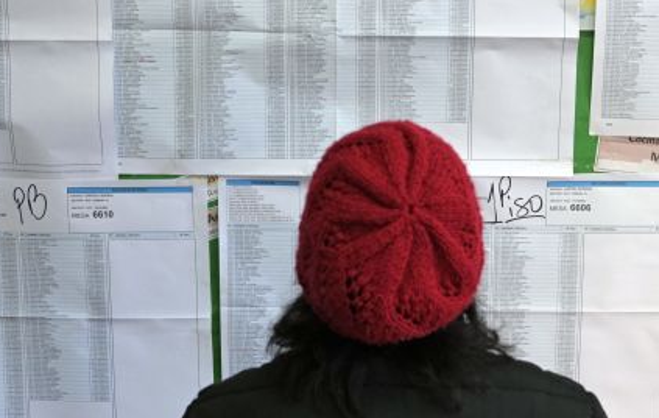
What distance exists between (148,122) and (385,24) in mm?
406

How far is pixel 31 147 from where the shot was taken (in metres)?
1.27

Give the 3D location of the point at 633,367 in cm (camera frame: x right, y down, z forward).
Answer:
(50, 26, 124)

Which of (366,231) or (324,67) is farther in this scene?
(324,67)

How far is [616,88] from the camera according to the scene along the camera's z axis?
1.18m

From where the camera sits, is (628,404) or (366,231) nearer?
(366,231)

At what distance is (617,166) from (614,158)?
0.04 feet

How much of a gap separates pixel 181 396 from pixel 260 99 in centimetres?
50

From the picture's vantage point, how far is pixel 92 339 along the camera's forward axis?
131cm

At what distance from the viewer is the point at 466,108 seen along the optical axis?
1.20m

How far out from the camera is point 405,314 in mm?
644

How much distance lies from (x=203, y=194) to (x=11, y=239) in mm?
319

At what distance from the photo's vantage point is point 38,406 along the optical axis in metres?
1.33

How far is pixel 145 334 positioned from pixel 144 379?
3.0 inches

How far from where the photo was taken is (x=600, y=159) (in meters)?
1.21

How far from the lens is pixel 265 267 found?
127cm

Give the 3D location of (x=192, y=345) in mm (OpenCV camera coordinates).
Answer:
(-222, 221, 1295)

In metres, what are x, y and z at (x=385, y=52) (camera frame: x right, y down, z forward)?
(0.09, -0.25, 1.20)

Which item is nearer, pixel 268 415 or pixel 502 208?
pixel 268 415

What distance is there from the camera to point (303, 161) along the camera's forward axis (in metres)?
1.23

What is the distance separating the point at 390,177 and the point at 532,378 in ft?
0.81
